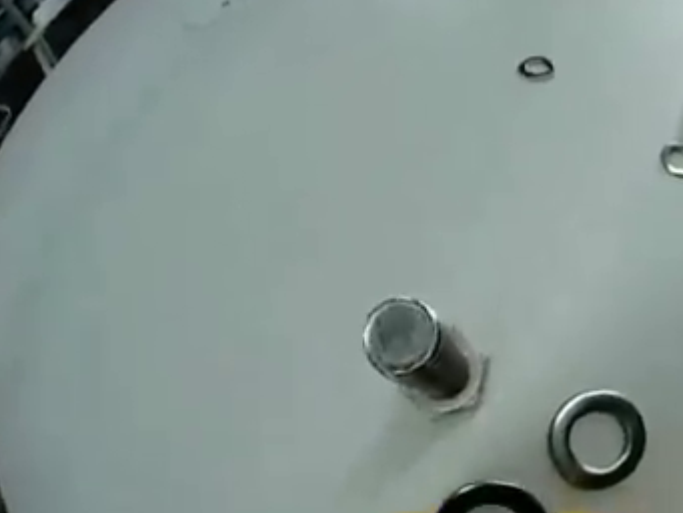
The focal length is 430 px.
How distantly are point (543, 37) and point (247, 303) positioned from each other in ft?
0.70

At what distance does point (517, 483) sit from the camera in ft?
0.41

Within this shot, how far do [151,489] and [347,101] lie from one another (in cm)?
23.3

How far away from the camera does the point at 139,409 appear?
20.9 cm

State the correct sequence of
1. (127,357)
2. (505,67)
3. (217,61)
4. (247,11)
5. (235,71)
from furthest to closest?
(247,11), (217,61), (235,71), (127,357), (505,67)

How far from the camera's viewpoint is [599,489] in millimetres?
112

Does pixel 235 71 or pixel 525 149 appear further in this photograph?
pixel 235 71

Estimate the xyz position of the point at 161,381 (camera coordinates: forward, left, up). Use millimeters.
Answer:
(208, 101, -59)

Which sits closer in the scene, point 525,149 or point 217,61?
point 525,149

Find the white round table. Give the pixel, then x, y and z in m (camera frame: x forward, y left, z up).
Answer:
[219,223], at (0.231, 0.069, 0.020)

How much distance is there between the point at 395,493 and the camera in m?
0.14

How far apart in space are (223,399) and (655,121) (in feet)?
0.81

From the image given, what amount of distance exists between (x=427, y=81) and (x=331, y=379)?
0.16 m

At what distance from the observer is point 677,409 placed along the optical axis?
0.11 m

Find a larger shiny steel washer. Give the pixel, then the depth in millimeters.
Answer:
(597, 439), 119 millimeters

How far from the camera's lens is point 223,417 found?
184 millimetres

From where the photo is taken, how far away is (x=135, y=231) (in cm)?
26.6

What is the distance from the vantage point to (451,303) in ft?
0.53

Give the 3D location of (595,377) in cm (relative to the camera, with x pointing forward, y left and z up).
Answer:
(12.8, -9.0, -4.3)
